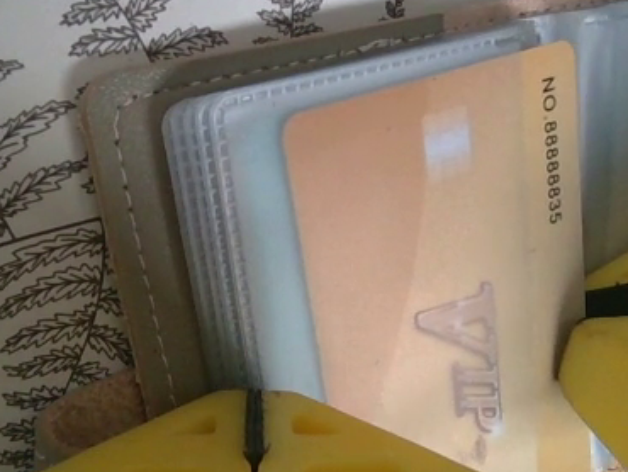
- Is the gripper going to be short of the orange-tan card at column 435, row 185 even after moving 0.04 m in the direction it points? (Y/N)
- N
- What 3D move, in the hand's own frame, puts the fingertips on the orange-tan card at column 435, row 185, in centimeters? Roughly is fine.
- 3 cm to the right, then 3 cm up, then 2 cm forward
